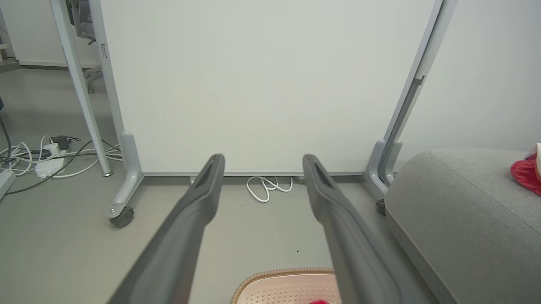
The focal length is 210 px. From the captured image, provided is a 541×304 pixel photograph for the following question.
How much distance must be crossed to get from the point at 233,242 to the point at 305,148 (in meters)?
0.421

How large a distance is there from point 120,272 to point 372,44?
0.974 metres

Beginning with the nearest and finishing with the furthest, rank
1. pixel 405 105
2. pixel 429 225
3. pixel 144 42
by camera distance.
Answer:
pixel 429 225, pixel 144 42, pixel 405 105

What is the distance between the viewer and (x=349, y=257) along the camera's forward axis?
0.190ft

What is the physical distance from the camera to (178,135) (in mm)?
708

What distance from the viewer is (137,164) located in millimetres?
732

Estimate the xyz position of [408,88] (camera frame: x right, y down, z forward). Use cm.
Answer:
(50.0, -20.9, 73.5)

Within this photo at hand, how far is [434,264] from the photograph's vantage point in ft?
1.550

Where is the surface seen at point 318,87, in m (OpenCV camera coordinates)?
(0.164, -0.195, 0.690)

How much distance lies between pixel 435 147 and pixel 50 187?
1.583 meters

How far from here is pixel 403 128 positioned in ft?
2.681

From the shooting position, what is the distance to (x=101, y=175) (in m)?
0.831

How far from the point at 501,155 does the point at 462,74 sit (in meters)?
0.358

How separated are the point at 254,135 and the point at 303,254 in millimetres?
419

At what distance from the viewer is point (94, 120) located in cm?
75.8

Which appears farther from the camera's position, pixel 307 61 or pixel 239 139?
pixel 239 139

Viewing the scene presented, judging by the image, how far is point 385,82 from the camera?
2.338ft

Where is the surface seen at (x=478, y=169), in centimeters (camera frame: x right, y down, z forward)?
(48.6, 5.6, 45.9)

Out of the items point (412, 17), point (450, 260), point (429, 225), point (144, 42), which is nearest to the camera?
point (450, 260)

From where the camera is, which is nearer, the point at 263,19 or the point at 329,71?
the point at 263,19

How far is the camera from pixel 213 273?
0.540 meters

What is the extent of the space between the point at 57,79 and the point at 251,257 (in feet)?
8.248
